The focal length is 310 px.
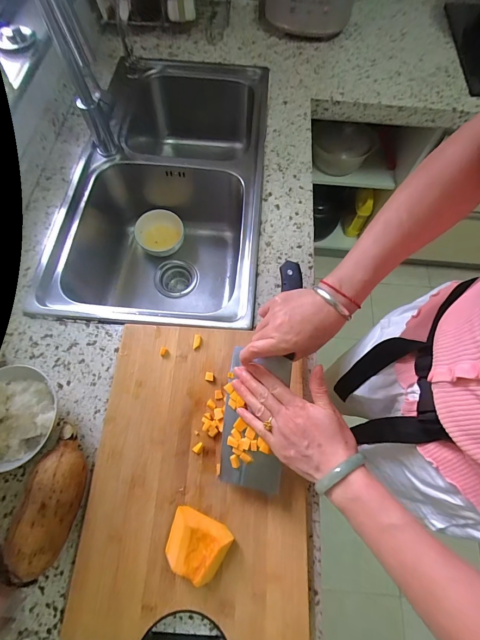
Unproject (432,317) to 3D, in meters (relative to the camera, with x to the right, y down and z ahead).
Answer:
(0.254, -0.004, 0.402)

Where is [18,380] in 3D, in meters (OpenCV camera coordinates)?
(-0.323, 0.088, 0.447)

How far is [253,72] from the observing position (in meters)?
0.802

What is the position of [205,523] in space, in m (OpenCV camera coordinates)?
(-0.044, 0.259, 0.392)

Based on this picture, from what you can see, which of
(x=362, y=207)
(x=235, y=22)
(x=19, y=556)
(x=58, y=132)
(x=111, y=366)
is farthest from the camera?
(x=362, y=207)

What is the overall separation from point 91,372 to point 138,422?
0.125 meters

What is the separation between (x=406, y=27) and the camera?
91.3 centimetres

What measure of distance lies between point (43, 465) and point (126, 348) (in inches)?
7.27

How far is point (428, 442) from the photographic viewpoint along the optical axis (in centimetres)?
35.1

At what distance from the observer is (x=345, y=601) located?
1.017 meters

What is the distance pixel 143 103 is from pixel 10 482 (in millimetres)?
916

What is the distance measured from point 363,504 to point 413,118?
3.070 ft

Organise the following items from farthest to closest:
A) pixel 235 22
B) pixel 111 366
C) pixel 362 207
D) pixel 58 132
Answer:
pixel 362 207
pixel 235 22
pixel 58 132
pixel 111 366

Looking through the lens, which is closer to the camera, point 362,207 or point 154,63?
point 154,63

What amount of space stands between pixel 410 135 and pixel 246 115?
0.562m

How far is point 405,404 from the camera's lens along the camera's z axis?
14.70 inches

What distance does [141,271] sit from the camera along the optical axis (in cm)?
79.9

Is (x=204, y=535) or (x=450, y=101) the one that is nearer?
(x=204, y=535)

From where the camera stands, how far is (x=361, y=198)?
122.6cm

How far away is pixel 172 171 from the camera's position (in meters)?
0.700

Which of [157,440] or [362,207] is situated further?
[362,207]

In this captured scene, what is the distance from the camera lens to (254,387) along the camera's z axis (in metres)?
0.398

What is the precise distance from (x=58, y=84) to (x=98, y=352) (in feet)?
2.135
